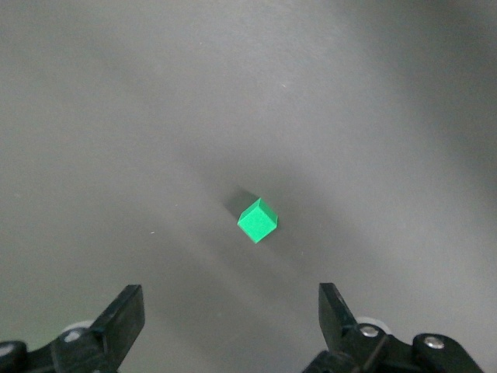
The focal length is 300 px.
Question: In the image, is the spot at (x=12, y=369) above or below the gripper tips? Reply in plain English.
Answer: In the image, the spot at (x=12, y=369) is below the gripper tips.

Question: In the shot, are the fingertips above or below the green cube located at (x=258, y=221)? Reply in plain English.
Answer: In the shot, the fingertips are below the green cube located at (x=258, y=221).

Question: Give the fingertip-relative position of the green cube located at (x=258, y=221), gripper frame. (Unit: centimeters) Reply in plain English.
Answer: Move 1.9 centimetres right, 0.6 centimetres up and 20.5 centimetres forward.

